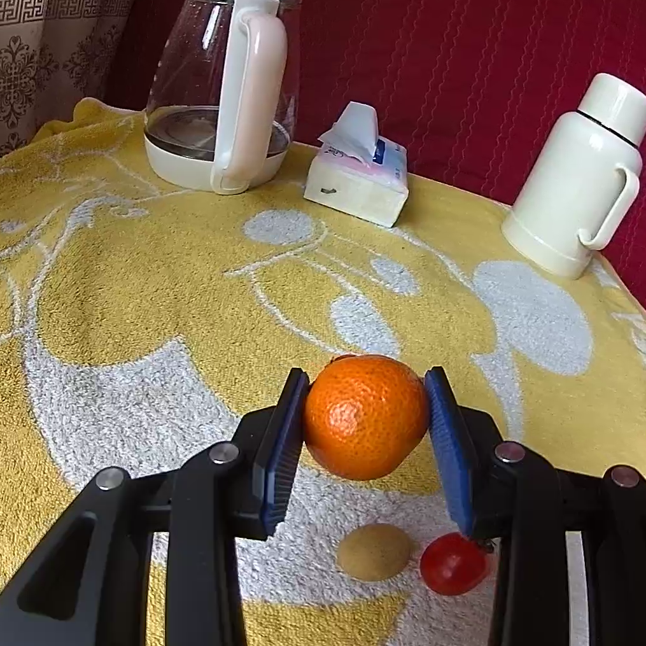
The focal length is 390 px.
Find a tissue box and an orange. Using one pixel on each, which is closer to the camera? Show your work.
Tissue box: at (372, 189), depth ≈ 35.4 cm
Orange: at (365, 414), depth ≈ 9.7 cm
Compare the depths: 9.7 < 35.4
Closer: orange
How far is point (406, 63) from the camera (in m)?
0.787
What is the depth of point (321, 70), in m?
0.779
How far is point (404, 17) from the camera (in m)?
0.746
